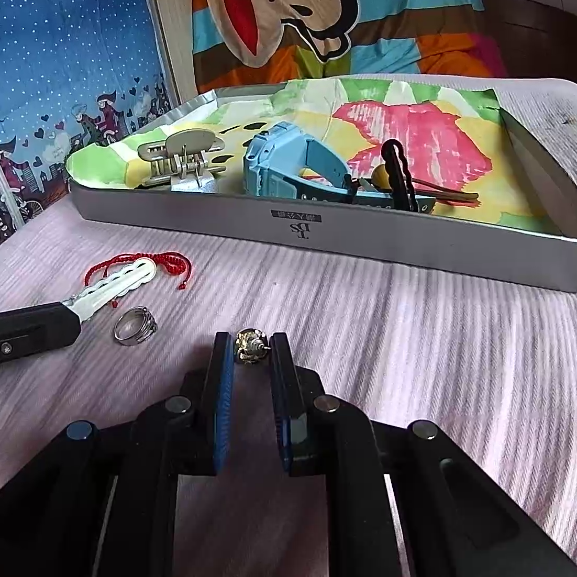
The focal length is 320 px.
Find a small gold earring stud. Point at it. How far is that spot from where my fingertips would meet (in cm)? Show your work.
Where the fingertips would meet: pixel (252, 350), depth ~ 12.9 cm
Small gold earring stud: pixel (250, 348), depth ~ 12.0 cm
Forward = object depth - fingertip depth = 12.0 - 12.9 = -0.9 cm
Right of the fingertips ~ -0.1 cm
Down from the fingertips ~ -0.3 cm
Distance = sqrt(forward**2 + right**2 + down**2) = sqrt((-0.9)**2 + (-0.1)**2 + (-0.3)**2) = 1.0 cm
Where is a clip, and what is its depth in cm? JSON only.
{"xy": [114, 292], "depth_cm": 15.2}
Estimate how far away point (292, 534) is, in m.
0.067
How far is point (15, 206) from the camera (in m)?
0.641
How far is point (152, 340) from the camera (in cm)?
13.3
